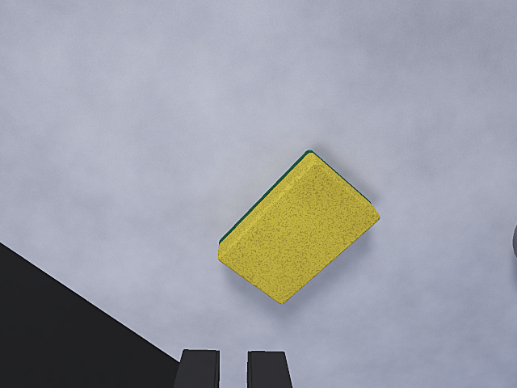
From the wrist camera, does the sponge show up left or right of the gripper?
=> right
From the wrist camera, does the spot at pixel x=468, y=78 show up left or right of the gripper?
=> right
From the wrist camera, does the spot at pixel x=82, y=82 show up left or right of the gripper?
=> left
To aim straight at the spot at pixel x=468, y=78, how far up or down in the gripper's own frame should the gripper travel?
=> up: 4 centimeters
